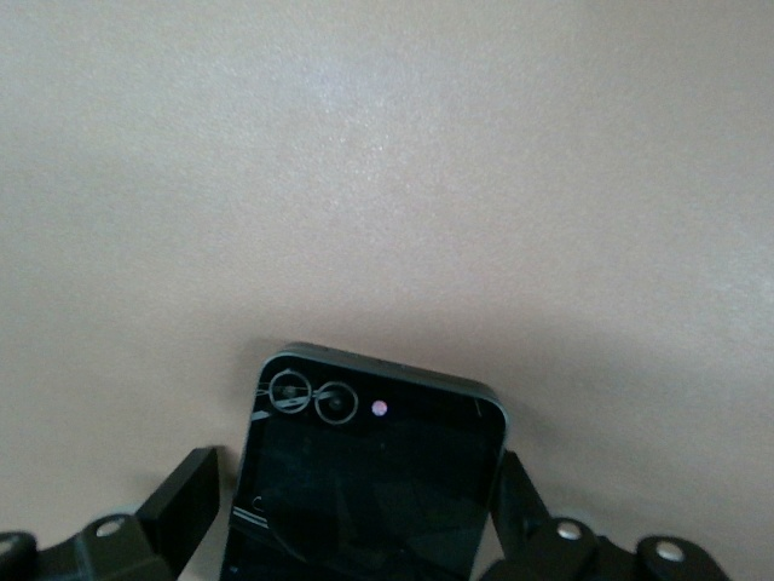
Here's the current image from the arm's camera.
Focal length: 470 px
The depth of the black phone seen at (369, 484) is 13.3 centimetres.
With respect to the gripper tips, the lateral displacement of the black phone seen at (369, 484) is 0.5 centimetres to the right.
